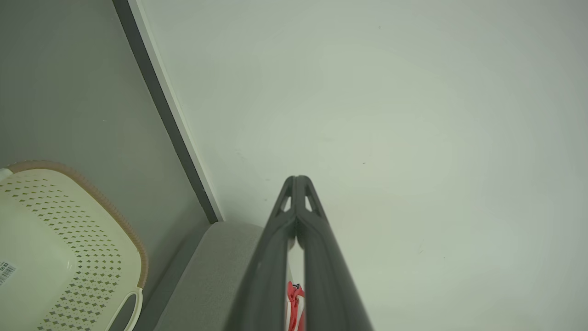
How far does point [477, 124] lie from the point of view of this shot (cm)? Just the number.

48.7

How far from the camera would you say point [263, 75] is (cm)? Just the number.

53.4

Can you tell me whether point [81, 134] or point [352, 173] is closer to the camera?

point [81, 134]

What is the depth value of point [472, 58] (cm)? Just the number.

41.7

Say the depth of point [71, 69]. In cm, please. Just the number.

39.4

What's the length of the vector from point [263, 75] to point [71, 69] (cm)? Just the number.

38.1

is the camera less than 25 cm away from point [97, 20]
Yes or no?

no

